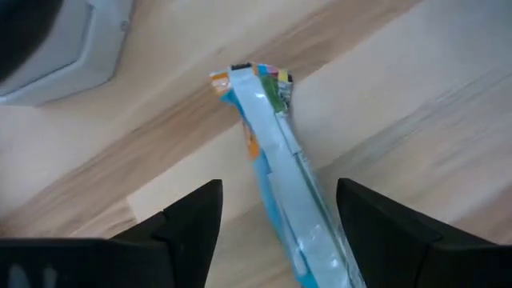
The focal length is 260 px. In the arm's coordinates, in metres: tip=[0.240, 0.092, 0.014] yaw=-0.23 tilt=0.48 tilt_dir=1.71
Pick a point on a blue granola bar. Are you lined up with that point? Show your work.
Blue granola bar: at (279, 184)
Going straight down, the gripper lands at: (285, 188)
Offset right in the image ≈ -0.004 m
Offset up in the image ≈ 0.002 m
Image right, in the arm's axes = (cos(yaw), sin(yaw)) = (cos(-0.23), sin(-0.23)) = (0.974, -0.228)
Image up, in the arm's axes = (-sin(yaw), cos(yaw)) = (0.228, 0.974)
Move = offset right · image right + offset up · image up = -0.004 · (0.974, -0.228) + 0.002 · (0.228, 0.974) = (-0.003, 0.003) m
Target = tip + move = (0.240, 0.092) + (-0.003, 0.003) = (0.237, 0.095) m
Distance to move = √((-0.003)² + 0.003²) = 0.004 m
Lined up (within 0.02 m)? 0.004 < 0.02, so yes
